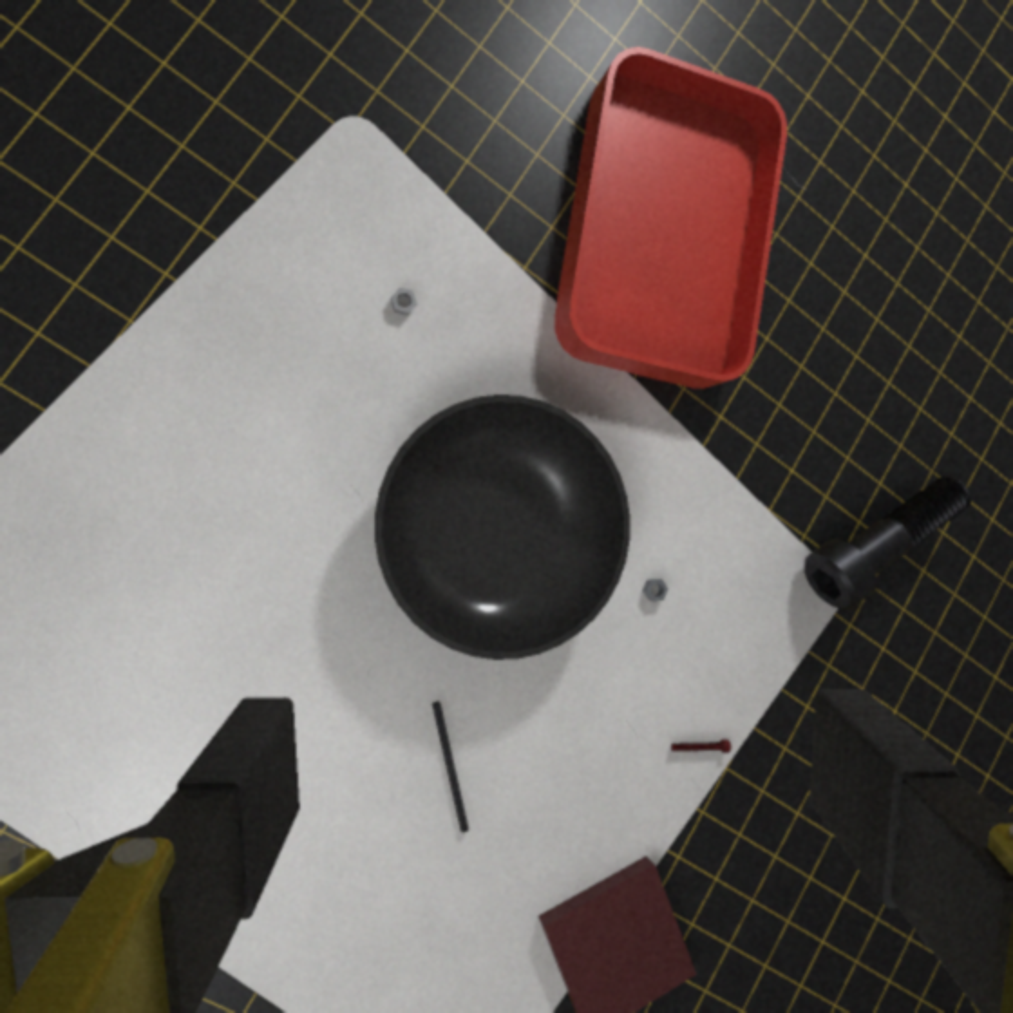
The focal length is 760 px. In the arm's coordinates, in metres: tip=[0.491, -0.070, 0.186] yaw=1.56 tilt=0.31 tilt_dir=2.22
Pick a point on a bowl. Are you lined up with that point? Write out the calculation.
Bowl: at (501, 527)
Going straight down, the gripper lands at: (418, 623)
Error right in the image ~ 0.041 m
Error up in the image ~ 0.037 m
Image right, in the arm's axes = (cos(yaw), sin(yaw)) = (cos(1.56), sin(1.56)) = (0.011, 1.000)
Image up, in the arm's axes = (-sin(yaw), cos(yaw)) = (-1.000, 0.011)
Move = error right * image right + error up * image up = 0.041 * (0.011, 1.000) + 0.037 * (-1.000, 0.011) = (-0.037, 0.041) m
New position = tip + move = (0.491, -0.070) + (-0.037, 0.041) = (0.454, -0.029) m
Distance to move = sqrt((-0.037)**2 + 0.041**2) = 0.055 m
Lined up (within 0.02 m)? 0.055 >= 0.02, so no
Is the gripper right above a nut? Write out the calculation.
Nut: at (661, 590)
Going straight down, the gripper lands at: (418, 623)
Error right in the image ~ 0.116 m
Error up in the image ~ 0.007 m
Image right, in the arm's axes = (cos(yaw), sin(yaw)) = (cos(1.56), sin(1.56)) = (0.011, 1.000)
Image up, in the arm's axes = (-sin(yaw), cos(yaw)) = (-1.000, 0.011)
Move = error right * image right + error up * image up = 0.116 * (0.011, 1.000) + 0.007 * (-1.000, 0.011) = (-0.006, 0.116) m
New position = tip + move = (0.491, -0.070) + (-0.006, 0.116) = (0.485, 0.046) m
Distance to move = sqrt((-0.006)**2 + 0.116**2) = 0.116 m
Lined up (within 0.02 m)? 0.116 >= 0.02, so no
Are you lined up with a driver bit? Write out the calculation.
Driver bit: at (451, 766)
Going straight down, the gripper lands at: (418, 623)
Error right in the image ~ 0.018 m
Error up in the image ~ -0.064 m
Image right, in the arm's axes = (cos(yaw), sin(yaw)) = (cos(1.56), sin(1.56)) = (0.011, 1.000)
Image up, in the arm's axes = (-sin(yaw), cos(yaw)) = (-1.000, 0.011)
Move = error right * image right + error up * image up = 0.018 * (0.011, 1.000) + (-0.064) * (-1.000, 0.011) = (0.064, 0.017) m
New position = tip + move = (0.491, -0.070) + (0.064, 0.017) = (0.555, -0.053) m
Distance to move = sqrt(0.064**2 + 0.017**2) = 0.066 m
Lined up (within 0.02 m)? 0.066 >= 0.02, so no
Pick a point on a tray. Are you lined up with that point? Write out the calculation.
Tray: at (672, 221)
Going straight down, the gripper lands at: (418, 623)
Error right in the image ~ 0.123 m
Error up in the image ~ 0.178 m
Image right, in the arm's axes = (cos(yaw), sin(yaw)) = (cos(1.56), sin(1.56)) = (0.011, 1.000)
Image up, in the arm's axes = (-sin(yaw), cos(yaw)) = (-1.000, 0.011)
Move = error right * image right + error up * image up = 0.123 * (0.011, 1.000) + 0.178 * (-1.000, 0.011) = (-0.177, 0.125) m
New position = tip + move = (0.491, -0.070) + (-0.177, 0.125) = (0.314, 0.055) m
Distance to move = sqrt((-0.177)**2 + 0.125**2) = 0.217 m
Lined up (within 0.02 m)? 0.217 >= 0.02, so no
